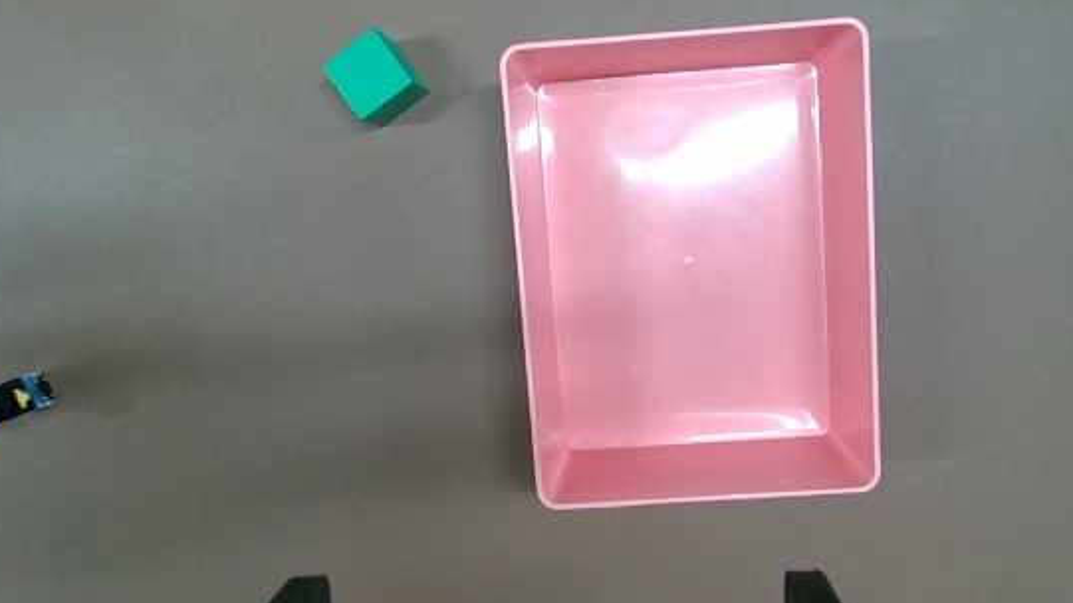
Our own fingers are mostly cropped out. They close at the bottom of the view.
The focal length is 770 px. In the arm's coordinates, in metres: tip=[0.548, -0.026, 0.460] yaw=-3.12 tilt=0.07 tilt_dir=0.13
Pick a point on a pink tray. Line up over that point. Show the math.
Pink tray: at (689, 481)
Where the gripper would land: (628, 307)
Offset right in the picture ≈ 0.045 m
Offset up in the picture ≈ -0.122 m
Picture right, in the arm's axes = (cos(yaw), sin(yaw)) = (cos(-3.12), sin(-3.12)) = (-1.000, -0.022)
Picture up, in the arm's axes = (-sin(yaw), cos(yaw)) = (0.022, -1.000)
Move = offset right × picture right + offset up × picture up = 0.045 × (-1.000, -0.022) + (-0.122) × (0.022, -1.000) = (-0.048, 0.121) m
Goal = tip + move = (0.548, -0.026) + (-0.048, 0.121) = (0.500, 0.095) m
Distance to move = √((-0.048)² + 0.121²) = 0.130 m
Lined up before moving (within 0.02 m)? 0.130 ≥ 0.02, so no
